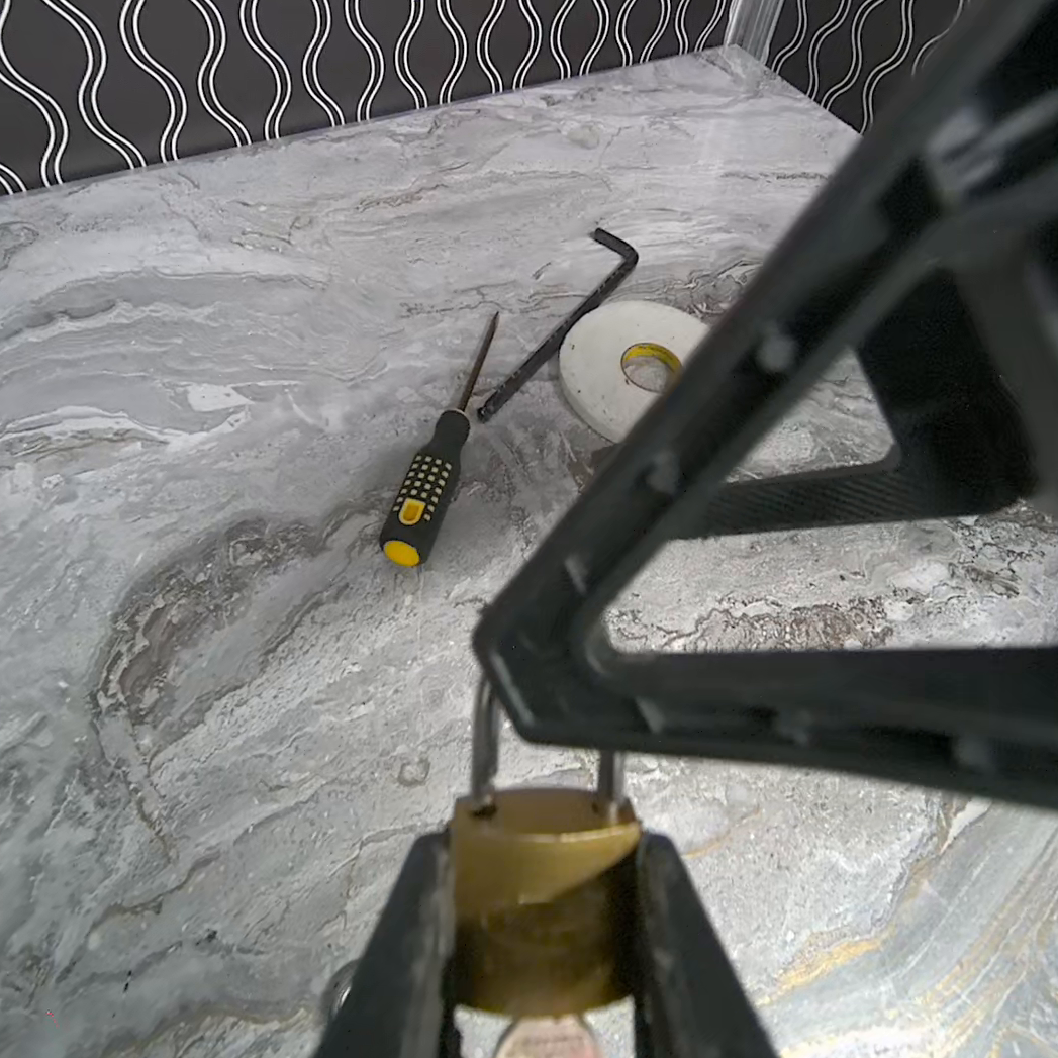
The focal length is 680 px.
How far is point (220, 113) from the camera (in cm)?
53.9
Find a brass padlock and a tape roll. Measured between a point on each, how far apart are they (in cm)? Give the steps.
Brass padlock: pixel (545, 845), depth ≈ 8.5 cm
Tape roll: pixel (640, 340), depth ≈ 45.1 cm
Gap across the image ≈ 15.1 cm
Depth gap = 45.1 - 8.5 = 36.6 cm
Straight-line distance = sqrt(gap across the image^2 + depth gap^2) = sqrt(15.1^2 + 36.6^2) = 39.6 cm
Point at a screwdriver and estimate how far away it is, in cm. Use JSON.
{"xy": [410, 529], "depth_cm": 32.9}
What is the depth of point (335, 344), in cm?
42.7
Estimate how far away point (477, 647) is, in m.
0.08
